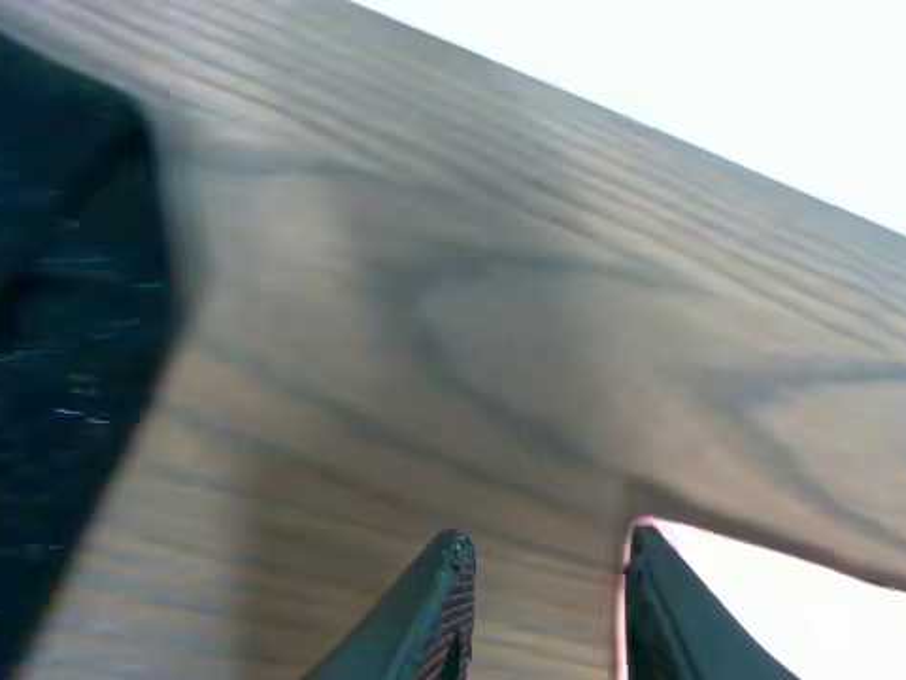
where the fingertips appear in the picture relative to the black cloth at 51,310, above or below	below
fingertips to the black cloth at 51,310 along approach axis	4 cm
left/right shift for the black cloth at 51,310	10 cm to the left
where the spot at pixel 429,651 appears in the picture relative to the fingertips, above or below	below
